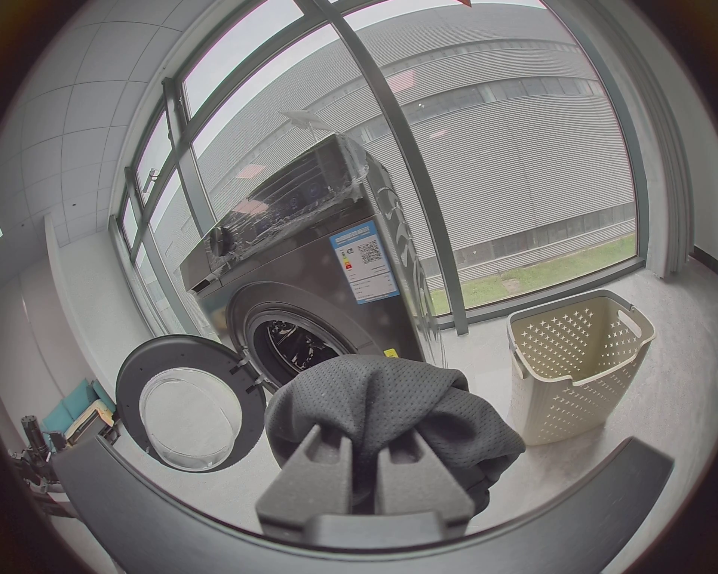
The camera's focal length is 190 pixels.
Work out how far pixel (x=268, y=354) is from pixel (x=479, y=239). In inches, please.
40.6
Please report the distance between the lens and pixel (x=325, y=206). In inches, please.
9.3
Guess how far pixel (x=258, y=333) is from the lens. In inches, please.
18.4
